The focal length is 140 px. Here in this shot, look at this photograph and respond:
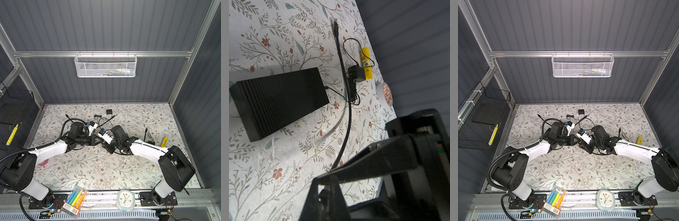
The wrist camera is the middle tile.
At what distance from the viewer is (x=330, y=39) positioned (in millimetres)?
356

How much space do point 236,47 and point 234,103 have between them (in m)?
0.071

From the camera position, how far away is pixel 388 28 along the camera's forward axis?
1.893 feet

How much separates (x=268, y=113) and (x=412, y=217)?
0.161 meters

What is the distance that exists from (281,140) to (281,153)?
17mm

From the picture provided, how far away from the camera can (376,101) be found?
516mm

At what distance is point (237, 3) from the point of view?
17.8 cm

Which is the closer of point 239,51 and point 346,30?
point 239,51

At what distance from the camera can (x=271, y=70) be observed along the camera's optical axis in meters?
0.206

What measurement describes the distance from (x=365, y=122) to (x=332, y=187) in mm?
346

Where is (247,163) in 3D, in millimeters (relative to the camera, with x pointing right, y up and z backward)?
(-110, -60, -160)

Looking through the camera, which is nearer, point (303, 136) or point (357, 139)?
point (303, 136)

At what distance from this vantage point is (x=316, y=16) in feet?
1.062

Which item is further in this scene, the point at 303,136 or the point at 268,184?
the point at 303,136

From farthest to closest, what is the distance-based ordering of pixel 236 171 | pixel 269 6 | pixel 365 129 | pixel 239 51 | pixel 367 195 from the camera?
pixel 365 129, pixel 367 195, pixel 269 6, pixel 239 51, pixel 236 171

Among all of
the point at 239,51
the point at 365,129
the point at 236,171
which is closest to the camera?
the point at 236,171

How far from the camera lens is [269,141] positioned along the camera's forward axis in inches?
7.32

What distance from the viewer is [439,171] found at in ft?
0.334

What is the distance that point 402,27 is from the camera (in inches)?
21.87

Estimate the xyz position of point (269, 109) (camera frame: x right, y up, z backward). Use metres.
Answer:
(-0.087, 0.001, -0.167)

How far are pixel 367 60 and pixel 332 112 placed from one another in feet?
0.795

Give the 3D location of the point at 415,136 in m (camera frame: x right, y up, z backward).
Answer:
(0.052, -0.017, -0.106)

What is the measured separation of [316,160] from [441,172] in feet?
0.611
